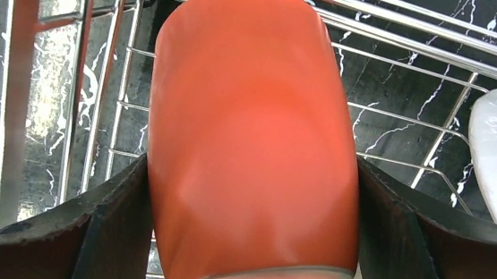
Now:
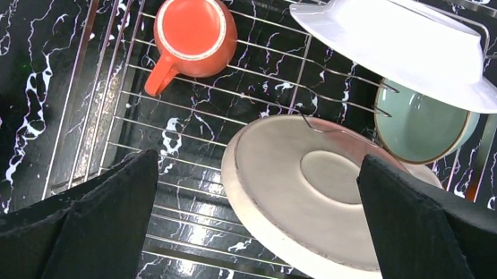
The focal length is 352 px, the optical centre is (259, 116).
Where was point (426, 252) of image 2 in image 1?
on the gripper
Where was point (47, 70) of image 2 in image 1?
out of view
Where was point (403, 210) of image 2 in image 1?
on the gripper
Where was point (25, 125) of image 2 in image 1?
out of view
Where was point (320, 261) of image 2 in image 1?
out of view
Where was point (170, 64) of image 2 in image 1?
out of view
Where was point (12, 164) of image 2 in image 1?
out of view
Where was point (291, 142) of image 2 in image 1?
out of view
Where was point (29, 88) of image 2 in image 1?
out of view
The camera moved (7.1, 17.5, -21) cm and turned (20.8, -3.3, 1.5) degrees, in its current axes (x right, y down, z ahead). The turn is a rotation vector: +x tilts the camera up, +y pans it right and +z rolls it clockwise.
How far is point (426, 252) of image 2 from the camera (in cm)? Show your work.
In image 1: it moves with the camera, so can't triangulate
Depth by eye ~ 8.9 cm
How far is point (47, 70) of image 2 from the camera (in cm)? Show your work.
In image 1: out of view, so can't triangulate
Depth by eye ~ 40.4 cm
